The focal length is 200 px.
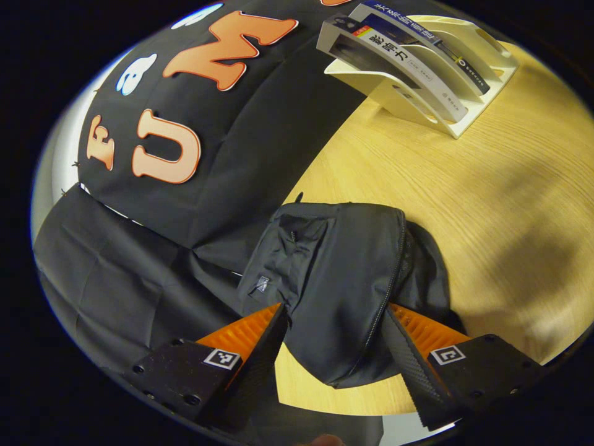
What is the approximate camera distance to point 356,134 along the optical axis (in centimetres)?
48.8

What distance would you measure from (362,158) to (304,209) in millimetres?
187

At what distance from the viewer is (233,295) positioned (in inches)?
32.59

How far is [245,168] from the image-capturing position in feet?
2.279

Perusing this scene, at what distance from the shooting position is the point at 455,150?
193 mm

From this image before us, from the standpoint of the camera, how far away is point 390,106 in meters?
0.281

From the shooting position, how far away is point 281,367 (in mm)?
352

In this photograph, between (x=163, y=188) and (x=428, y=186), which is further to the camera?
(x=163, y=188)

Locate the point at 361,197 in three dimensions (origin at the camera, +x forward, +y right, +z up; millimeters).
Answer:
(358, 122, 56)

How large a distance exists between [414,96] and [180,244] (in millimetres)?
1088

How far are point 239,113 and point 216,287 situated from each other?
815 millimetres

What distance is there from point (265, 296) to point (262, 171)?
516mm

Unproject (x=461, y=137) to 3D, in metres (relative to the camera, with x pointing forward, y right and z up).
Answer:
(0.184, 0.229, 0.145)

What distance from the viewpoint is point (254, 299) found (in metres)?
0.416

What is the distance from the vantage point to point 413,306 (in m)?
0.139

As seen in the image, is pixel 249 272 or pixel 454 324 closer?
pixel 454 324

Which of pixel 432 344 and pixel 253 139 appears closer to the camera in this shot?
pixel 432 344
